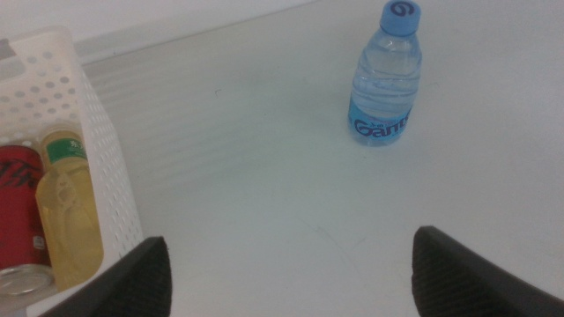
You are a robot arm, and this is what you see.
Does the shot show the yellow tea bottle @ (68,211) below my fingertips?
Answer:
No.
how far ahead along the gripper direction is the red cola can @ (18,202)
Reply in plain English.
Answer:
Moving straight along its axis, the tool tip reaches the level of the red cola can @ (18,202) after 8.4 inches.
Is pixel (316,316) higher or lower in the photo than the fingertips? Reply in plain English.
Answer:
Pixel (316,316) is lower in the photo.
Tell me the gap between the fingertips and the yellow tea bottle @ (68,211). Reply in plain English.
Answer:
The distance separating the yellow tea bottle @ (68,211) from the fingertips is 11.5 inches.
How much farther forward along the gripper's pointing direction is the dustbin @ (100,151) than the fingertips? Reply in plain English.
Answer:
Along where the gripper points, the separation between its tips and the dustbin @ (100,151) is 8.4 inches.
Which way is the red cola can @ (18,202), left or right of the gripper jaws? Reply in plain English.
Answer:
In this image, the red cola can @ (18,202) sits on the gripper's left.
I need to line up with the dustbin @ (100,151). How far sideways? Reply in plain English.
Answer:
The arm's lateral step to align the jaws with the dustbin @ (100,151) is 6.1 inches left.
